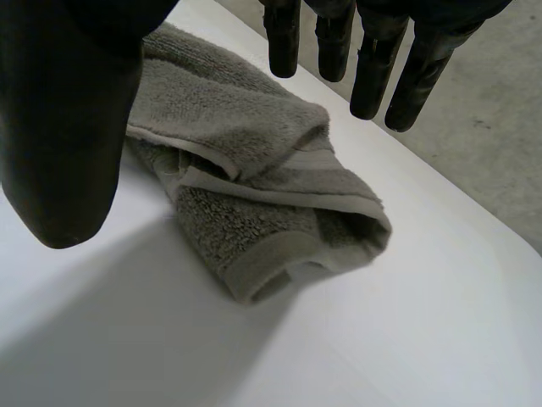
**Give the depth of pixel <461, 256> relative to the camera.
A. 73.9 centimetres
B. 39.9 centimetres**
B. 39.9 centimetres

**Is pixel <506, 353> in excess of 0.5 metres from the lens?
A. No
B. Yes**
A. No

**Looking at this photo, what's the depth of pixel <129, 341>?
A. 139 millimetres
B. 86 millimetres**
A. 139 millimetres

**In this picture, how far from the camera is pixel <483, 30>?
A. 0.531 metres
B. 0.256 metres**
A. 0.531 metres

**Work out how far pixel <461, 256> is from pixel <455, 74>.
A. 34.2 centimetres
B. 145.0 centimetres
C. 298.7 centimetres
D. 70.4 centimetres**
A. 34.2 centimetres

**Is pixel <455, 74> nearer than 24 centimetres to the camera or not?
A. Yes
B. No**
B. No

